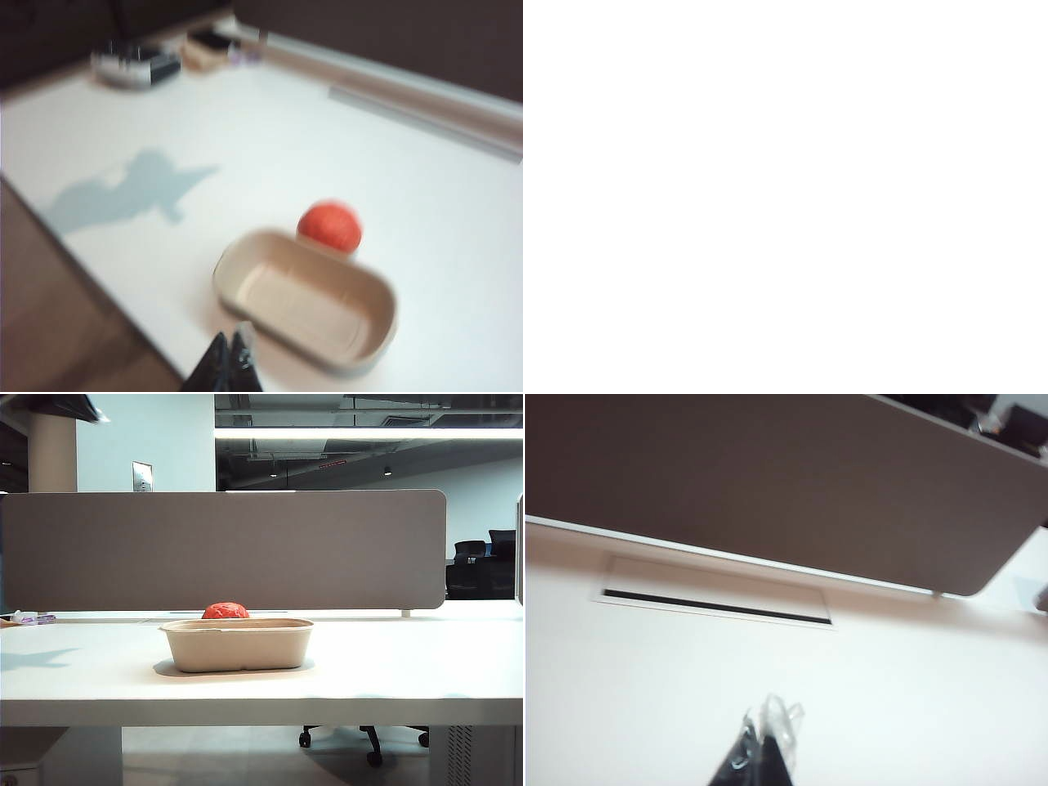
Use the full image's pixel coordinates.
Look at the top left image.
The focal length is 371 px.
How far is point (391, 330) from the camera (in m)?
0.340
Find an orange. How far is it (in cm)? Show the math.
Location: (329, 226)
Opposite edges: (306, 211), (360, 236)
Span in pixels = √((360 - 306)² + (236 - 211)²) = 60 px
Actual span ≈ 6.9 cm
Distance = focal length × actual span / span in pixels = 371 × 6.9 / 60 = 42.7 cm
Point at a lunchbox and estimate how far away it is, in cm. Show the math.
Location: (306, 303)
Opposite edges: (227, 248), (387, 346)
Span in pixels = √((387 - 227)² + (346 - 248)²) = 188 px
Actual span ≈ 19.1 cm
Distance = focal length × actual span / span in pixels = 371 × 19.1 / 188 = 37.7 cm
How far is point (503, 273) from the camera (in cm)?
43.6
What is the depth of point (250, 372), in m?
0.081
